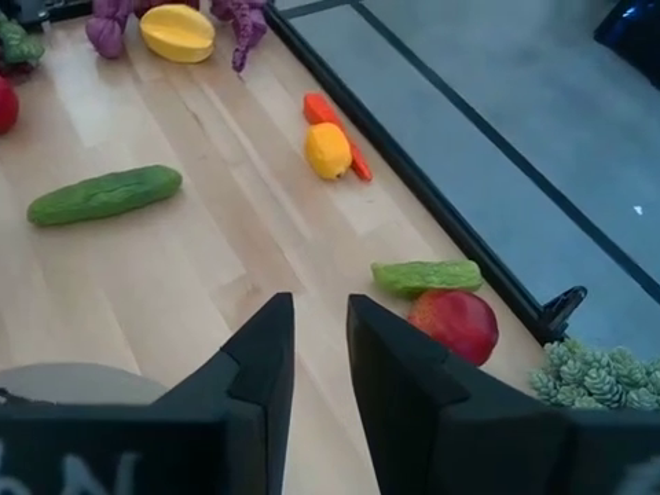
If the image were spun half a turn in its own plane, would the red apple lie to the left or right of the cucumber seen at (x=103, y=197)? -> left
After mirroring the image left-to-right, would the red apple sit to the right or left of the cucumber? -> left
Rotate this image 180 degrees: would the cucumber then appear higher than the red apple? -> no
